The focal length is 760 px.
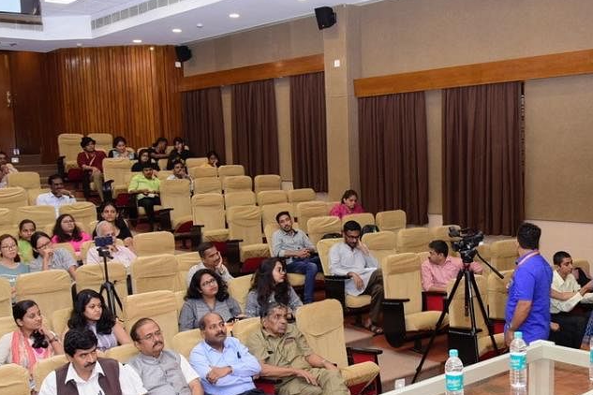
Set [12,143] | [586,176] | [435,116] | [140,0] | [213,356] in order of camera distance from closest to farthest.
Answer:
[213,356] < [586,176] < [435,116] < [140,0] < [12,143]

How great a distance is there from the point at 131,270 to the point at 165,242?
111 centimetres

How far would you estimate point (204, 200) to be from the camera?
918 cm

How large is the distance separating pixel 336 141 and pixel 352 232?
14.1ft

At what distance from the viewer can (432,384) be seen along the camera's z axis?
281 cm

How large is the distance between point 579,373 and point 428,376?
285 cm

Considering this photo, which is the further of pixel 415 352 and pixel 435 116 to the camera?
pixel 435 116

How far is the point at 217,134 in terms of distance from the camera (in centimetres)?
1413

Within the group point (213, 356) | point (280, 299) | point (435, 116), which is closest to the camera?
point (213, 356)

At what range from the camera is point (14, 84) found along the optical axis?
1741cm

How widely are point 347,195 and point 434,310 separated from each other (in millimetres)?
3189

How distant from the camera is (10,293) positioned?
19.2 feet

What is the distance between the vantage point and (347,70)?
10879mm

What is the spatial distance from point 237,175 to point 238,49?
9.24 feet

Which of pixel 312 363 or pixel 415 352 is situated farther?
pixel 415 352

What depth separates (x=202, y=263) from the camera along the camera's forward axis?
647 cm

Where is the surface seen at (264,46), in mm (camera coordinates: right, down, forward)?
(-496, -2468, 12791)

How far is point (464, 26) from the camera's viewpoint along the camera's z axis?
371 inches

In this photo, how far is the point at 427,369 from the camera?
5.73 metres

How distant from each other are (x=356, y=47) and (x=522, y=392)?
28.6 feet

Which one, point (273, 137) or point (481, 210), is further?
point (273, 137)

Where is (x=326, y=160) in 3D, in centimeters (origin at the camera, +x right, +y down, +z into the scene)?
(47, -56, 1165)

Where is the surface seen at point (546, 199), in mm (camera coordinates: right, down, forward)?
(2925, 22, 8623)
